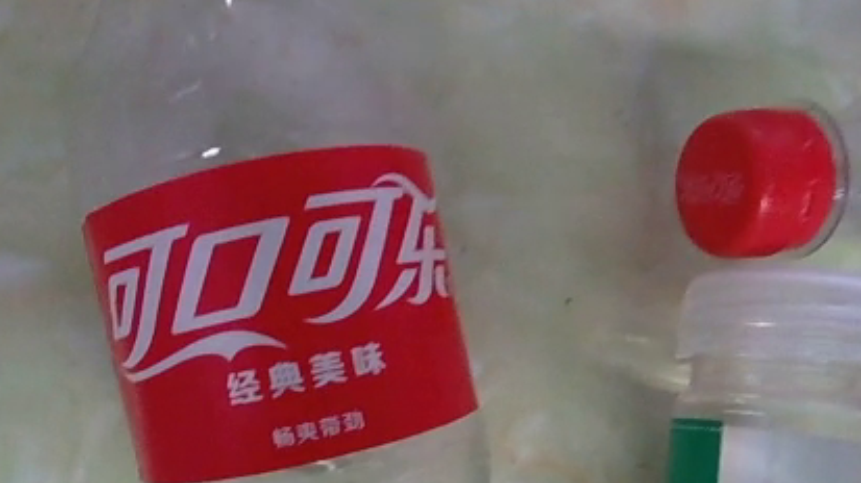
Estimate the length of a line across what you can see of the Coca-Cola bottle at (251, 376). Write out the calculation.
True size ≈ 5.7 cm
Endpoints: (123, 403), (462, 334)
Apparent size = √((462 - 123)² + (403 - 334)²) = 346 px
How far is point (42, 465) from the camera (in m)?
0.171
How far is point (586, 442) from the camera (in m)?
0.194
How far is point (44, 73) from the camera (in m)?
0.172
